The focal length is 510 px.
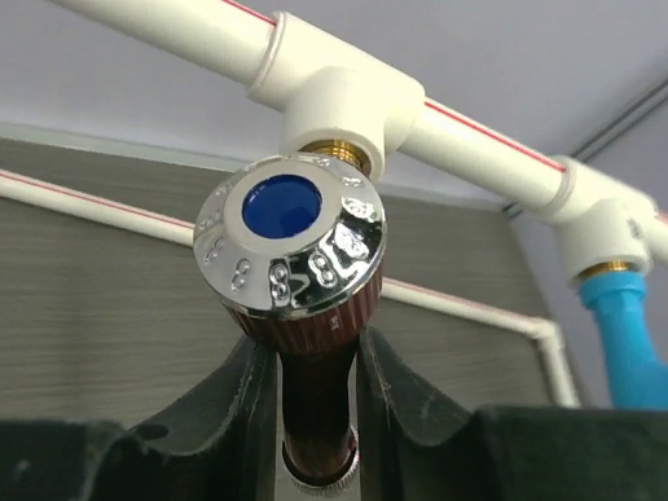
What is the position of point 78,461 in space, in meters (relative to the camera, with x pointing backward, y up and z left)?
(-0.032, -0.014, 0.017)

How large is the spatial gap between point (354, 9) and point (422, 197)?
37.8 centimetres

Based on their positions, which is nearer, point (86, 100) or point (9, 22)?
point (9, 22)

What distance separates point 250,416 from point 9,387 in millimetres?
437

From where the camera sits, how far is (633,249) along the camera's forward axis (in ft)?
0.767

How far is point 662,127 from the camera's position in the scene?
798mm

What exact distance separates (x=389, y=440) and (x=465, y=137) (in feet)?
0.541

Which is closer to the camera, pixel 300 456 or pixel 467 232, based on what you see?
pixel 300 456

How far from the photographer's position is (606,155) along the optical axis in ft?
2.845

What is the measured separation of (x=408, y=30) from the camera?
1.972 feet

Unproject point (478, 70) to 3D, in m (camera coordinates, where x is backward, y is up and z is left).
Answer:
(-0.685, 0.239, -0.192)

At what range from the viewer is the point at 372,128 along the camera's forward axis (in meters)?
0.179

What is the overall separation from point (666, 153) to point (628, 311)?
698 mm

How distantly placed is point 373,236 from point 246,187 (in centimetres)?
2.8

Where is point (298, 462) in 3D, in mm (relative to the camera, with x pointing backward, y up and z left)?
(-145, -62, 10)

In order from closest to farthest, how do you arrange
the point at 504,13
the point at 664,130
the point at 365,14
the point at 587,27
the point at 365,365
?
the point at 365,365 → the point at 365,14 → the point at 504,13 → the point at 587,27 → the point at 664,130

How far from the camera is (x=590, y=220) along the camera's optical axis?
241 millimetres

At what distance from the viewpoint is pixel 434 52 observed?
64.0cm

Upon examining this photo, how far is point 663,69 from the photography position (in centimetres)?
77.2

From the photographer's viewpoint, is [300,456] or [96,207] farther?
[96,207]

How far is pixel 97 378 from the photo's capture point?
0.459m

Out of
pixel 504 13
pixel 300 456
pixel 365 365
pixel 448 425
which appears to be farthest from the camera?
pixel 504 13

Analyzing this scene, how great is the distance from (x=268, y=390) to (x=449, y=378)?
0.613m
